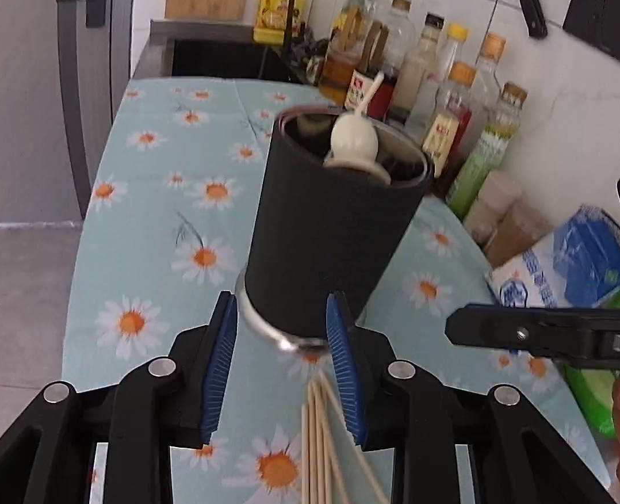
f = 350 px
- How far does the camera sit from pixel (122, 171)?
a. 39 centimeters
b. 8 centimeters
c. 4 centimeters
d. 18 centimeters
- a
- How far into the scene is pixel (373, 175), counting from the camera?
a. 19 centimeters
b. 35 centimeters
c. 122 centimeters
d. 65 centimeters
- a
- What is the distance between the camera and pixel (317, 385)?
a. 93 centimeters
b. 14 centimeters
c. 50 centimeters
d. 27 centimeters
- d
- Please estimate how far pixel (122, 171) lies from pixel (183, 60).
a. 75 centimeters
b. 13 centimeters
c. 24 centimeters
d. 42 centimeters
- a
